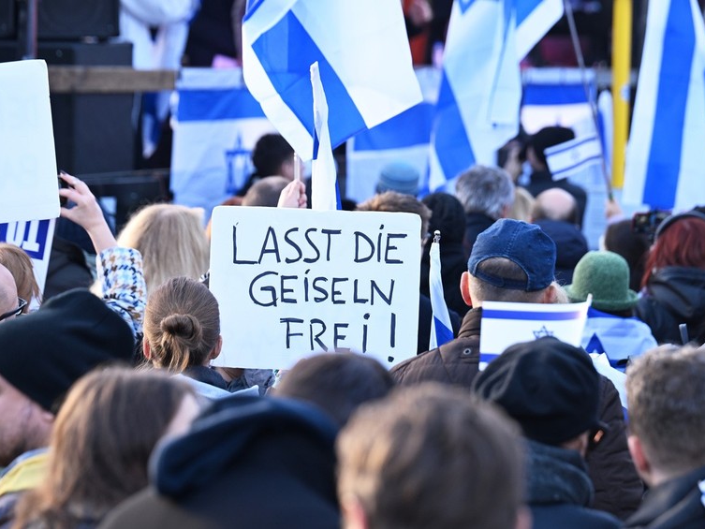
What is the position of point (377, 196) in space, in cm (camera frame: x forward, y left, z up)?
(1148, -12, 32)

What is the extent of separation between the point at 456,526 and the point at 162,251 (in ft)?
23.5

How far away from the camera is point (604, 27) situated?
91.8ft

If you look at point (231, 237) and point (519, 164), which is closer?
point (231, 237)

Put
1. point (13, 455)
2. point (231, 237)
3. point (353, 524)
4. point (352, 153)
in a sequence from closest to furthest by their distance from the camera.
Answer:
point (353, 524) < point (13, 455) < point (231, 237) < point (352, 153)

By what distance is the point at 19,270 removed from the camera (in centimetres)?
902

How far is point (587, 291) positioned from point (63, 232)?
394cm

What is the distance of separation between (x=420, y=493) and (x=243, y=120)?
52.9ft

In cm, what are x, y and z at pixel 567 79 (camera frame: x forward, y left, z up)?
(2195, -193, 166)

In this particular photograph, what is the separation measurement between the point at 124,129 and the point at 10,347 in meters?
12.5

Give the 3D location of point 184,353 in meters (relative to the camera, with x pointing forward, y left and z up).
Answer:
(7.85, 0.54, -0.28)

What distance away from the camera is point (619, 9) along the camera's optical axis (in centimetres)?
2365

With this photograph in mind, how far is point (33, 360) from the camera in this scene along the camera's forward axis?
5.70 m

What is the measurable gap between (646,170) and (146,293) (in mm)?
6968

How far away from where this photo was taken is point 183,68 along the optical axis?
19.1 meters

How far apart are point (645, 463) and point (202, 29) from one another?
19049mm

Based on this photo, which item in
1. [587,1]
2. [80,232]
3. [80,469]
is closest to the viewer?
[80,469]

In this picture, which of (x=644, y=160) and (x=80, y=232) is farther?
(x=644, y=160)

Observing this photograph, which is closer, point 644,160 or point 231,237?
point 231,237

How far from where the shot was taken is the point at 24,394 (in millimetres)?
5678

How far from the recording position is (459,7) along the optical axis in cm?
1683

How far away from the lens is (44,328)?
578 centimetres

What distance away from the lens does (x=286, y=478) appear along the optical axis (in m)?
4.00
